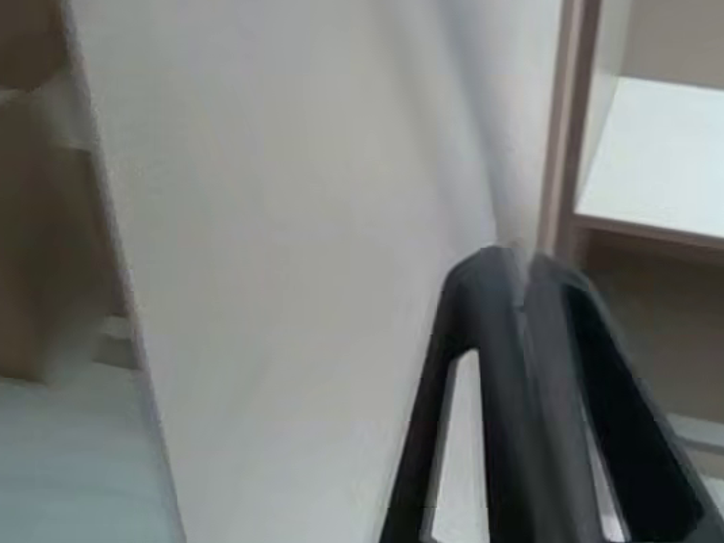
Of the spot at [623, 163] and the spot at [696, 229], the one nearer the lens is the spot at [696, 229].
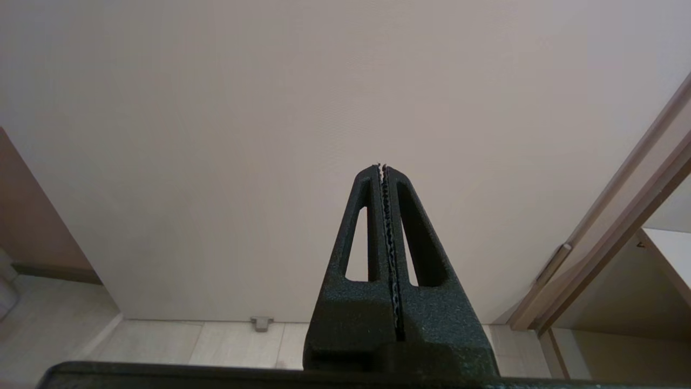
Of the small door stop seen at [262, 323] and the spot at [230, 204], the one nearer the lens is the spot at [230, 204].
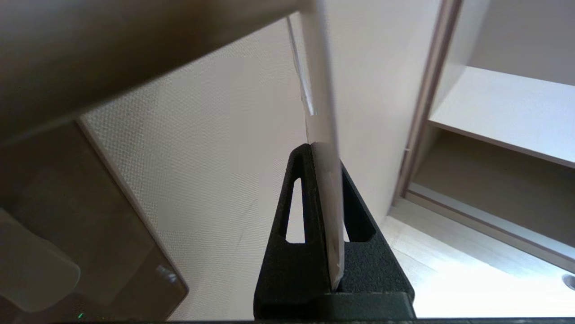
Of the spot at [285, 49] and the spot at [403, 174], the one nearer the lens is the spot at [285, 49].
